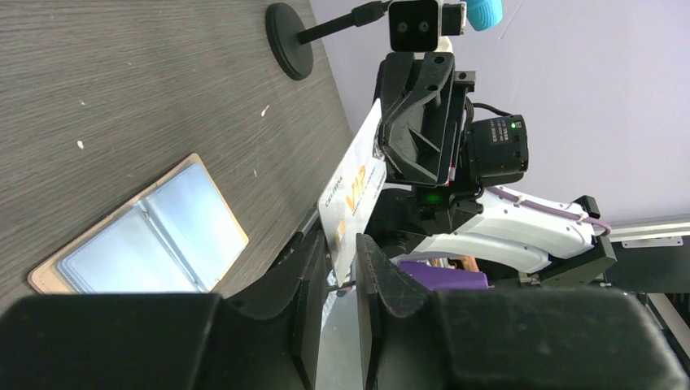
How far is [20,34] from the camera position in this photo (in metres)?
0.207

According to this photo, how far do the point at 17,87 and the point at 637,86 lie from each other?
0.778 m

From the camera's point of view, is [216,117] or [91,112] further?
[216,117]

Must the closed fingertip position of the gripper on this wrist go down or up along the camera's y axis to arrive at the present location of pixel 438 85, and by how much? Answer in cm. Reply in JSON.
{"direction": "up", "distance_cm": 9.5}

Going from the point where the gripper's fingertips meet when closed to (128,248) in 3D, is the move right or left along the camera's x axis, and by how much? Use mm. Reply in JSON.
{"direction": "left", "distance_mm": 143}

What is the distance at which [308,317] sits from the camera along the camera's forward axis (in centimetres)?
8.7

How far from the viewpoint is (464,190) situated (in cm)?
36.1

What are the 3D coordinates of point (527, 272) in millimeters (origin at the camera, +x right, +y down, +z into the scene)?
(260, 109, 498)

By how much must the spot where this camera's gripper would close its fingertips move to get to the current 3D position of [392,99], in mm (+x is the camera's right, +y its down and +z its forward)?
(35, -82, 83)

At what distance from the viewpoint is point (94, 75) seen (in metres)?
0.243

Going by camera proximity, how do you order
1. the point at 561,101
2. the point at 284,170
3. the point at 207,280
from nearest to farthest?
the point at 207,280, the point at 284,170, the point at 561,101

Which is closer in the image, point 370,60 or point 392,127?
point 392,127

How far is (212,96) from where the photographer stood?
0.353 m

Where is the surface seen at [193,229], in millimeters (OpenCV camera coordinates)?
(-126, 28, 291)

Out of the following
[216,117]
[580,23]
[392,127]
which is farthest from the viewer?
[580,23]

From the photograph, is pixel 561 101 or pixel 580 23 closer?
pixel 580 23

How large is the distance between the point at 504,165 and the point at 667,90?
18.59 inches

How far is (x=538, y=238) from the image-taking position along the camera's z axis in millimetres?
435

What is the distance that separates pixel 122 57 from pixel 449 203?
12.59 inches

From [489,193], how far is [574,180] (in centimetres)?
38.1

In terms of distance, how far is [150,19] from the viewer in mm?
295

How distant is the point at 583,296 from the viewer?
0.111ft

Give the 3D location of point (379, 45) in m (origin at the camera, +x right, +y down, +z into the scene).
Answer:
(0.065, -0.284, 0.657)

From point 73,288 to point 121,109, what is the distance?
13.0 centimetres

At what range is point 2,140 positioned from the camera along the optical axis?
0.626 feet

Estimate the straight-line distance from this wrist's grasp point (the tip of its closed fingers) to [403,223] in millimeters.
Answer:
306

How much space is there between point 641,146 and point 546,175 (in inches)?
6.11
